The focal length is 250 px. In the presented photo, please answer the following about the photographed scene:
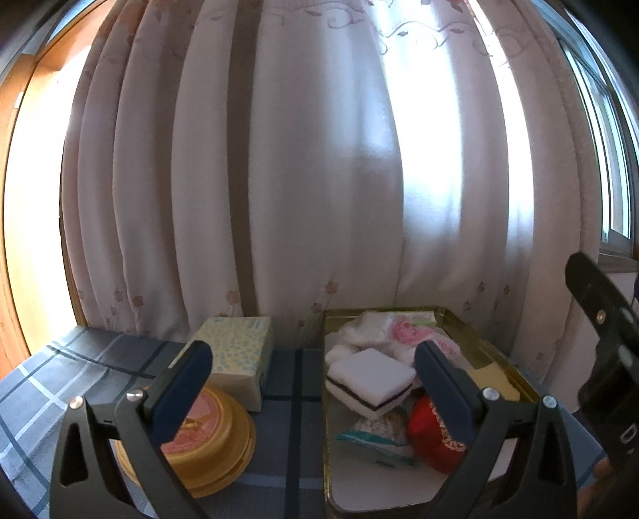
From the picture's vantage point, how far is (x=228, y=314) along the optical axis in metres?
0.33

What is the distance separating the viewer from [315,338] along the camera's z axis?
35.1cm

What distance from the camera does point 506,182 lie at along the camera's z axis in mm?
257

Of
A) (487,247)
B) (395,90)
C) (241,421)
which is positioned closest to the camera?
(241,421)

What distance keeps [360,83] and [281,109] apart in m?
0.10

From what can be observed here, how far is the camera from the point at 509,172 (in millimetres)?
255

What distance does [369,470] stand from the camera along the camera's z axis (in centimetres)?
13.2

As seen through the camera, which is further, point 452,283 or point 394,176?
point 452,283

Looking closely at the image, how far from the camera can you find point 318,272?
0.32 metres

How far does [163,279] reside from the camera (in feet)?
1.00

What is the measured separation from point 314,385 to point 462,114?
0.41 m

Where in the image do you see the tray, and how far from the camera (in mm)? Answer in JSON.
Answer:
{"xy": [495, 351], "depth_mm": 206}

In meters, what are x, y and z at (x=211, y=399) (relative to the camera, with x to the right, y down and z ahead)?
(-0.081, 0.100, 0.163)

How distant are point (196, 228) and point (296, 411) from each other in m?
0.24

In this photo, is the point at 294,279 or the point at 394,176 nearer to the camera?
the point at 394,176

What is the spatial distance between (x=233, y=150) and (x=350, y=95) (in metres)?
0.16

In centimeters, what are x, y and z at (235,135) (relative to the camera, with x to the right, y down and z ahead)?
(-9.8, -17.3, 26.2)

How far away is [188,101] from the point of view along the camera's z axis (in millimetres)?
227

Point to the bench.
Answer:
[80, 367]

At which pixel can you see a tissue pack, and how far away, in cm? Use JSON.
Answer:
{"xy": [240, 355], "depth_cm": 22.7}
